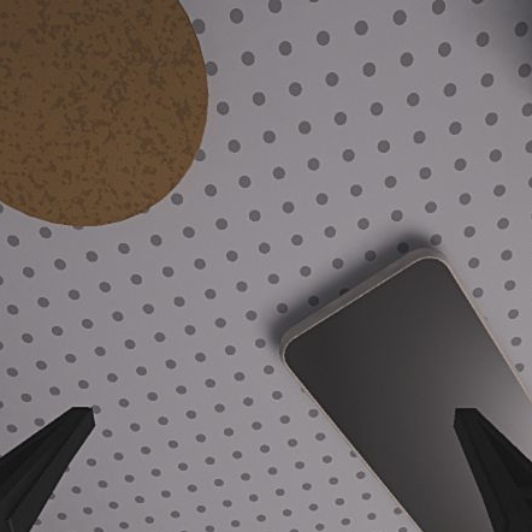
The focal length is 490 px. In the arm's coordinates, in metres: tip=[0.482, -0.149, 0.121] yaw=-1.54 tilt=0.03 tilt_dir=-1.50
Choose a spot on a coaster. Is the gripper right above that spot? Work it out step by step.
Coaster: pixel (70, 102)
Going straight down, the gripper lands at: (287, 282)
Error right in the picture ≈ -0.070 m
Error up in the picture ≈ 0.065 m
Picture right, in the arm's axes = (cos(yaw), sin(yaw)) = (cos(-1.54), sin(-1.54)) = (0.031, -1.000)
Picture up, in the arm's axes = (-sin(yaw), cos(yaw)) = (1.000, 0.031)
Move = error right * picture right + error up * picture up = -0.070 * (0.031, -1.000) + 0.065 * (1.000, 0.031) = (0.063, 0.072) m
Goal = tip + move = (0.482, -0.149) + (0.063, 0.072) = (0.545, -0.077) m
Distance to move = sqrt(0.063^2 + 0.072^2) = 0.096 m
Lined up (within 0.02 m)? 0.096 >= 0.02, so no
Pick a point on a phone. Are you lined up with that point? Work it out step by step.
Phone: pixel (409, 392)
Going straight down, the gripper lands at: (287, 282)
Error right in the picture ≈ 0.049 m
Error up in the picture ≈ -0.046 m
Picture right, in the arm's axes = (cos(yaw), sin(yaw)) = (cos(-1.54), sin(-1.54)) = (0.031, -1.000)
Picture up, in the arm's axes = (-sin(yaw), cos(yaw)) = (1.000, 0.031)
Move = error right * picture right + error up * picture up = 0.049 * (0.031, -1.000) + (-0.046) * (1.000, 0.031) = (-0.044, -0.050) m
Goal = tip + move = (0.482, -0.149) + (-0.044, -0.050) = (0.438, -0.199) m
Distance to move = sqrt((-0.044)^2 + (-0.050)^2) = 0.067 m
Lined up (within 0.02 m)? 0.067 >= 0.02, so no
